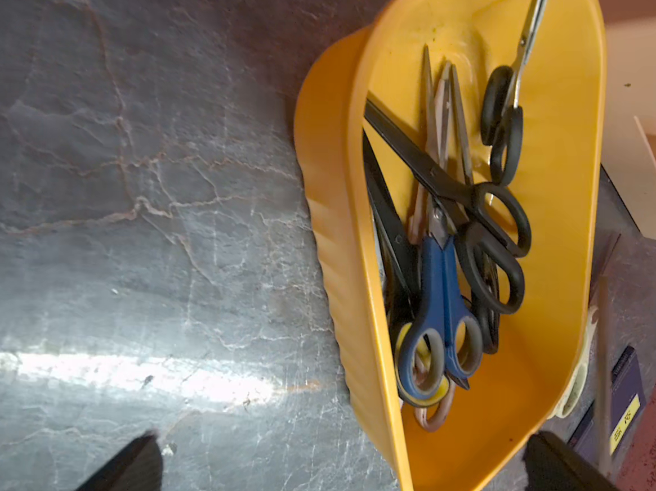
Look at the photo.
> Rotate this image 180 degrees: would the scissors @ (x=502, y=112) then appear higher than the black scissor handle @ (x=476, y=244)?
no
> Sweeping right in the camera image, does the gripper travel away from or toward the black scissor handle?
toward
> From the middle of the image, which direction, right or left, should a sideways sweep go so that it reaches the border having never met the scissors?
left
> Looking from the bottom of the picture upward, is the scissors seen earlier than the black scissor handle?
no
